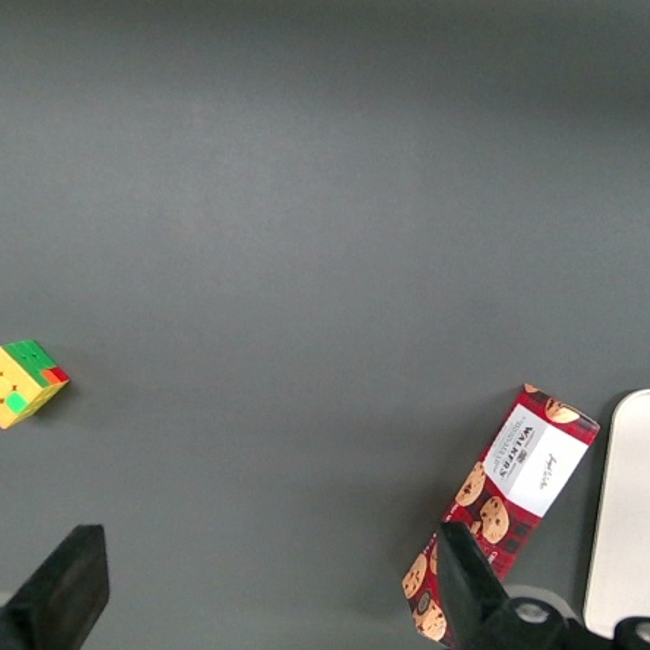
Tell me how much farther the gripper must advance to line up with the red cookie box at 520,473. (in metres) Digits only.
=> 0.296
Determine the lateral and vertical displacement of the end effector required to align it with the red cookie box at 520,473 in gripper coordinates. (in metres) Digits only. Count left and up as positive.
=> (-0.191, -0.108)
